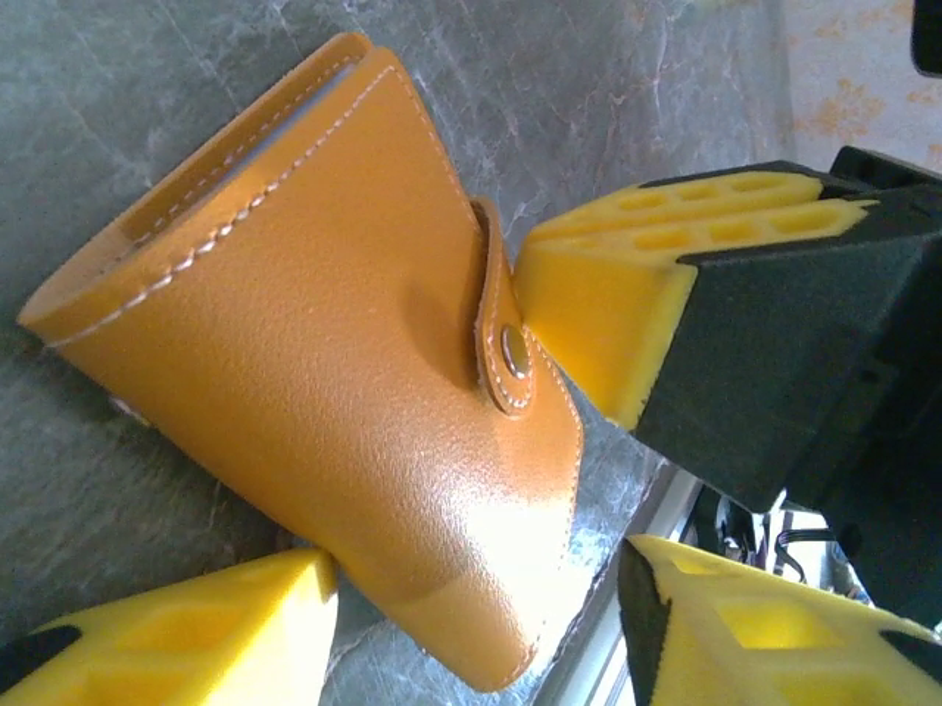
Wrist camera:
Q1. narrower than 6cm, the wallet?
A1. no

